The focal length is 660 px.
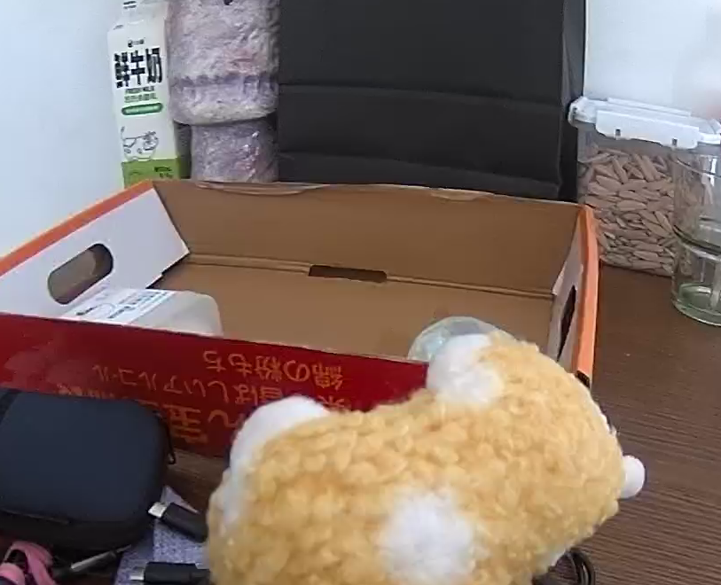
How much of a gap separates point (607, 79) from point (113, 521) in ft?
1.773

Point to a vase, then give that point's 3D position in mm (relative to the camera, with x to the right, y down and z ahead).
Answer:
(221, 63), at (-128, -218, 583)

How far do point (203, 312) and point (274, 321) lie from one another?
7.8 centimetres

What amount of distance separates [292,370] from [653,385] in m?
0.218

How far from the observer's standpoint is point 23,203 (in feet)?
3.226

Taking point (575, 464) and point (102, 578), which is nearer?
point (575, 464)

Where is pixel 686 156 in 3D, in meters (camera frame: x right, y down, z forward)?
(0.238, -0.110, 0.443)

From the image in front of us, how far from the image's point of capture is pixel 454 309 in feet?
1.410

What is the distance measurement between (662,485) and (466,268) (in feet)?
0.727

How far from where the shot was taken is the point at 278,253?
497 mm

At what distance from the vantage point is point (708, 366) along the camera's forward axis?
1.199 feet

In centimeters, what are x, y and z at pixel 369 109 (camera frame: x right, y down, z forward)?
(0.7, -15.8, 55.2)

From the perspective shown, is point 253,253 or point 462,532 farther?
point 253,253

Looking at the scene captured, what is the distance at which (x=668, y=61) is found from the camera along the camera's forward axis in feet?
1.717

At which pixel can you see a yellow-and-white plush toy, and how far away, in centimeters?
(407, 488), 10.1 centimeters

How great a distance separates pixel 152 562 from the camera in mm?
219

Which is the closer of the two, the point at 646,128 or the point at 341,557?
the point at 341,557

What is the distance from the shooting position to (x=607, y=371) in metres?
0.362

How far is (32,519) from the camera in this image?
0.210 metres
